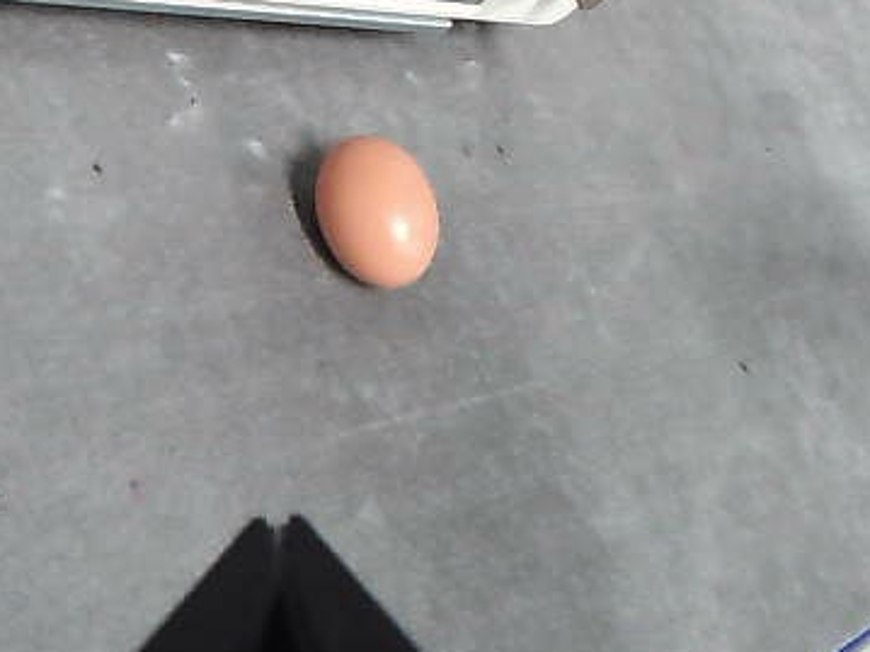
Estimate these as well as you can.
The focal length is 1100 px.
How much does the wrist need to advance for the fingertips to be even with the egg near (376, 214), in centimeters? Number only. 28.0
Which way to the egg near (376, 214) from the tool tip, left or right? right
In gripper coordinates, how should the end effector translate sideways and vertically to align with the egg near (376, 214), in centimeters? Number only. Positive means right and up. (3.4, -4.6)
